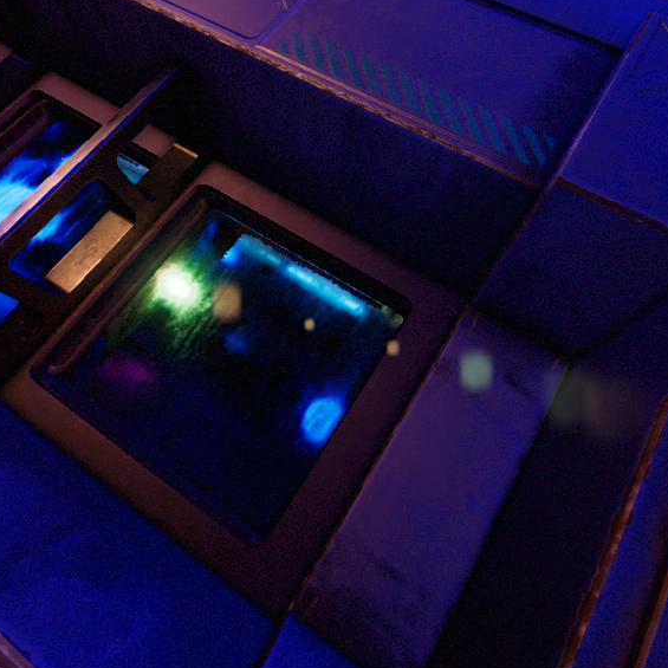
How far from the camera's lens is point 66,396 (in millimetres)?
1630

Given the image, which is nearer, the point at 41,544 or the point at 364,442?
the point at 41,544

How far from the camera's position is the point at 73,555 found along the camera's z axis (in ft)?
3.61

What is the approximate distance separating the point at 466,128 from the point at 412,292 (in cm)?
64

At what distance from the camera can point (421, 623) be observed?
1.14 m

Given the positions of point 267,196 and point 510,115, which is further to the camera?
point 267,196

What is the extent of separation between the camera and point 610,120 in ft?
3.36

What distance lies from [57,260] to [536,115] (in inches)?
87.0

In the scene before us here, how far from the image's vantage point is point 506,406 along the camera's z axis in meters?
1.33

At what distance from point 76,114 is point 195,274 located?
3.90 ft

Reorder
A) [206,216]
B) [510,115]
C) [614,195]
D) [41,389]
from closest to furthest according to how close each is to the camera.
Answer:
[614,195] → [510,115] → [41,389] → [206,216]

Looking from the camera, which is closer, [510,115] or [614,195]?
[614,195]

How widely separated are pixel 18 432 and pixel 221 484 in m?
0.76

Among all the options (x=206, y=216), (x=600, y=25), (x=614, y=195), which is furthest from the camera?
(x=206, y=216)

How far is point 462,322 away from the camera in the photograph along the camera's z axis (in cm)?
143

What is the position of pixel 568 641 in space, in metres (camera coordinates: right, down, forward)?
(0.42, 0.55, 0.67)

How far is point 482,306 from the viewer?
1421 mm

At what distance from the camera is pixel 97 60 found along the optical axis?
73.2 inches

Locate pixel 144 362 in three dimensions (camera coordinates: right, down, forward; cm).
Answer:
(-86, 13, 176)

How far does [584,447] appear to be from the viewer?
3.18ft

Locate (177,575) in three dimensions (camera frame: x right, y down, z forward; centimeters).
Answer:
(-50, 77, 123)

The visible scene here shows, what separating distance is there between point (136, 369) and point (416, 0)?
189cm

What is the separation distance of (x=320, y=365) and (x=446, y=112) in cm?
108
